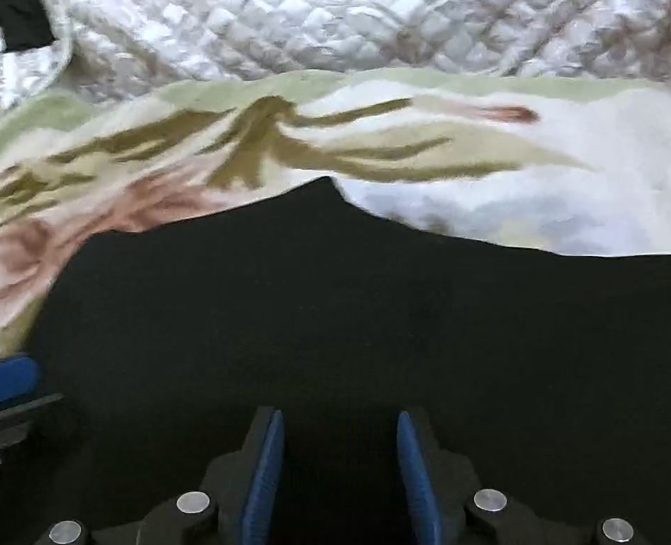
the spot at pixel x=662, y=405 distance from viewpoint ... 3.9 in
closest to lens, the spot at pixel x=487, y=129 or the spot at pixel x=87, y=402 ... The spot at pixel x=87, y=402
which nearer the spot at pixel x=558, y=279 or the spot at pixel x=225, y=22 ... The spot at pixel x=558, y=279
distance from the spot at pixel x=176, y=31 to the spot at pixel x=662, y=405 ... 22.2 in
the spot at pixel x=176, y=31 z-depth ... 17.5 in
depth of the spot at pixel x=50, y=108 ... 17.6 in
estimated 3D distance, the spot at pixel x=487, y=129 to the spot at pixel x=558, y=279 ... 5.4 in
